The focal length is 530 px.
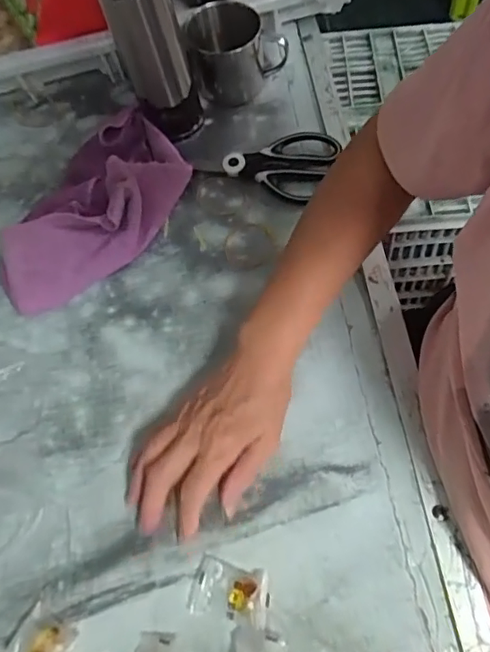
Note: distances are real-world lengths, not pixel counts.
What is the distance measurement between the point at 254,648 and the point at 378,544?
0.359 ft

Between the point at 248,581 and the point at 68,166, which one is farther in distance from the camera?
the point at 68,166

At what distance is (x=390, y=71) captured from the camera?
0.90m

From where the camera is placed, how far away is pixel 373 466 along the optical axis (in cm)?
42.8

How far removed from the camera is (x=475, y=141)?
28.6 centimetres

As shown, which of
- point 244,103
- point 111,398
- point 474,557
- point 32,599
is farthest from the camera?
point 244,103

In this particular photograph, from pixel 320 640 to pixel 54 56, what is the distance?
0.62 metres

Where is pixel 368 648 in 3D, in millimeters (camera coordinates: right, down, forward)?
(86, 220, 389)

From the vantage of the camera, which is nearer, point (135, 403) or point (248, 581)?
point (248, 581)

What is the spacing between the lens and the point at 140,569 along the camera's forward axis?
1.401 ft

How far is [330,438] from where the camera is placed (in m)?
0.45

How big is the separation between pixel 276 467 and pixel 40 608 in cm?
19.5

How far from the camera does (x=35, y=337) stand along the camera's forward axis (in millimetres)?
520

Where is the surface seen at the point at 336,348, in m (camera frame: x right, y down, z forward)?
(0.082, 0.019, 0.474)

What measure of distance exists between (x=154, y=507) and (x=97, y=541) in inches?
2.18

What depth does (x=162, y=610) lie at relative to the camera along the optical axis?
416 mm

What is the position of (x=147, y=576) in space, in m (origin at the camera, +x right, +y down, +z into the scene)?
(-0.070, 0.183, 0.425)

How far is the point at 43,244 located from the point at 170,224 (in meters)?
0.12

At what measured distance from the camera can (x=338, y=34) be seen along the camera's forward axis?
3.098 feet

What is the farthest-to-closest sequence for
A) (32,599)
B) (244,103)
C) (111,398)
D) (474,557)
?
(244,103)
(111,398)
(32,599)
(474,557)

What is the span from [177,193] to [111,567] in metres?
0.34

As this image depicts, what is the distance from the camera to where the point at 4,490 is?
1.529 feet

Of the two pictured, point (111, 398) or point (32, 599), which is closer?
point (32, 599)
